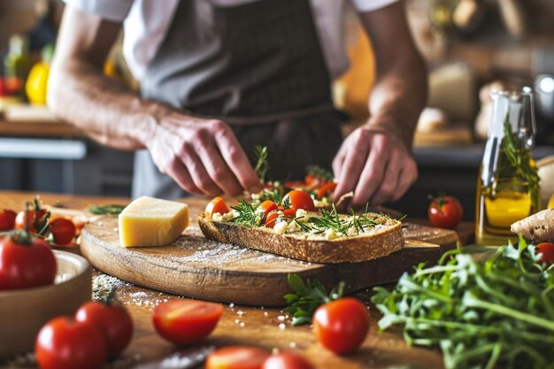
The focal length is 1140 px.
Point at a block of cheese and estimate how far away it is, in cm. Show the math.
Position in the image: (152, 222)
Edge pixels: (119, 229), (188, 214)
Size in pixels = sqrt((188 - 119)**2 + (229 - 214)**2) = 71 px
True size ~ 6.7 cm
Depth = focal length * true size / size in pixels = 1140 * 6.7 / 71 = 107.6 cm
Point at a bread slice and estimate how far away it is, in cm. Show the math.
Position in the image: (311, 242)
Edge pixels: (205, 236), (402, 245)
Size in pixels = sqrt((402 - 205)**2 + (245 - 236)**2) = 197 px
True size ~ 18.1 cm
Depth = focal length * true size / size in pixels = 1140 * 18.1 / 197 = 104.7 cm
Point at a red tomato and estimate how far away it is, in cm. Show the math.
Position in the image: (186, 319)
Edge pixels: (154, 323), (220, 316)
Size in pixels = sqrt((220 - 154)**2 + (323 - 316)**2) = 66 px
True size ~ 5.3 cm
Depth = focal length * true size / size in pixels = 1140 * 5.3 / 66 = 91.5 cm
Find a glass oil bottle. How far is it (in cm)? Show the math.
Position in the image: (507, 169)
Edge pixels: (496, 243), (518, 91)
Size in pixels = sqrt((518 - 496)**2 + (243 - 91)**2) = 154 px
True size ~ 15.8 cm
Depth = focal length * true size / size in pixels = 1140 * 15.8 / 154 = 117.0 cm
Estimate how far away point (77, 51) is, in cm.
143.5
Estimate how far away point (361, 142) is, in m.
1.243
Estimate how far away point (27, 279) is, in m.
0.878
